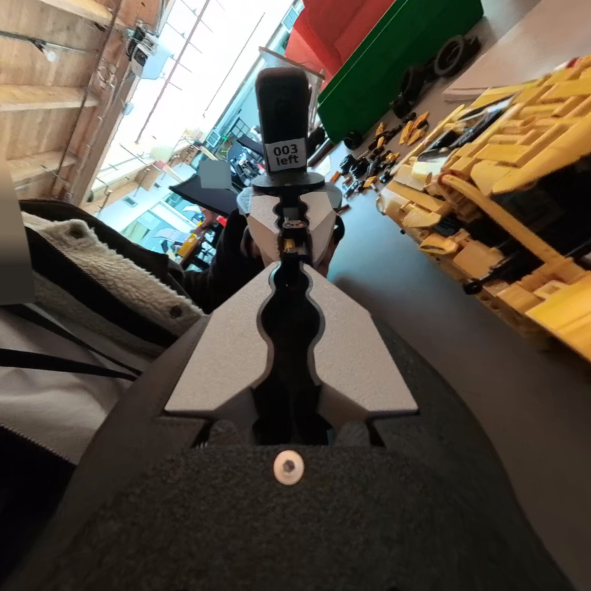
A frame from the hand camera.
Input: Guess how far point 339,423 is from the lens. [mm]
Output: 71 millimeters
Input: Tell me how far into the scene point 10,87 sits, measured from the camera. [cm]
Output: 301.1 centimeters
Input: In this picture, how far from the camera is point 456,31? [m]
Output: 0.412 meters
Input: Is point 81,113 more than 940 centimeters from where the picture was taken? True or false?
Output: false
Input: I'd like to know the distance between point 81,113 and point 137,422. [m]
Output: 6.089 meters
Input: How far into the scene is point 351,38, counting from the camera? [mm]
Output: 830 millimeters
